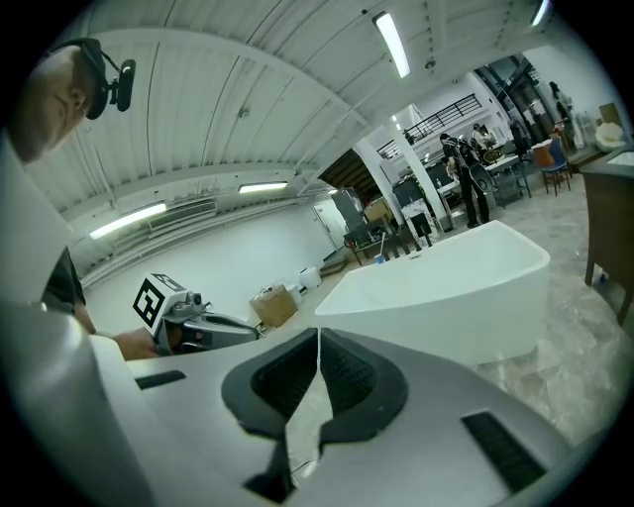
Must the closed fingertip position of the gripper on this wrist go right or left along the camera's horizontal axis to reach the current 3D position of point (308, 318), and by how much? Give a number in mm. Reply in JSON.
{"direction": "left", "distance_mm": 166}

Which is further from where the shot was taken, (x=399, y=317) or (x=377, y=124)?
(x=377, y=124)

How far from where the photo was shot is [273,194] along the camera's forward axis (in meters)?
3.825

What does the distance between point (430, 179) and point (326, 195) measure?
11.298 ft

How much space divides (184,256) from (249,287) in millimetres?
1554

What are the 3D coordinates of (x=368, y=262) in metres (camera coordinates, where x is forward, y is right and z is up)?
(3.360, 1.141, -0.209)

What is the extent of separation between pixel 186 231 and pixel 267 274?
6.729ft

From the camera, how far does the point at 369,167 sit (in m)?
3.229

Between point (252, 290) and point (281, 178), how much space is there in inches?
109.11

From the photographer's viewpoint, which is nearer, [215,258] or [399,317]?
[399,317]

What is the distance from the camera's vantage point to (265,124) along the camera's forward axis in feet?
5.456

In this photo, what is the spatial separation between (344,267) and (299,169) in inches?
107.85

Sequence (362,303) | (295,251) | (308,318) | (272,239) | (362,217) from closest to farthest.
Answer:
(362,303), (308,318), (362,217), (272,239), (295,251)

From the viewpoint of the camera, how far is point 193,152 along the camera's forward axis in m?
1.385

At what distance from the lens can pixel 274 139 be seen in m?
2.045

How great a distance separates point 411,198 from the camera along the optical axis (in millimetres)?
2716

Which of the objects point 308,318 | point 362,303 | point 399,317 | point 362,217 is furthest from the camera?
point 362,217

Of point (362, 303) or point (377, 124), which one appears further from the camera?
point (377, 124)

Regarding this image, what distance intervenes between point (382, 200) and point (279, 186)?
7.596ft

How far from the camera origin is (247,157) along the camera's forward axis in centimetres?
211.7

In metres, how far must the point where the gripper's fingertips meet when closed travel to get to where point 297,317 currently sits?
2.827

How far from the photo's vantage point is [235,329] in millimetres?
182

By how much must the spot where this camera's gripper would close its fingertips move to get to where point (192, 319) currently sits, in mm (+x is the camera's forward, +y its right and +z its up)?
(65, -179, -44)

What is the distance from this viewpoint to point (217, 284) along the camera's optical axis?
278.5cm

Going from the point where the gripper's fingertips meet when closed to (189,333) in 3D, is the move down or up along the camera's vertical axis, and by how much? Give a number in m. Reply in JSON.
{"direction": "down", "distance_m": 0.051}

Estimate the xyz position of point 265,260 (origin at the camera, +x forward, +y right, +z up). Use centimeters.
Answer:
(369.6, -135.0, -18.0)

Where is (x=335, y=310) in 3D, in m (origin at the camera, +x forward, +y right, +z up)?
(1.016, 0.117, -0.401)
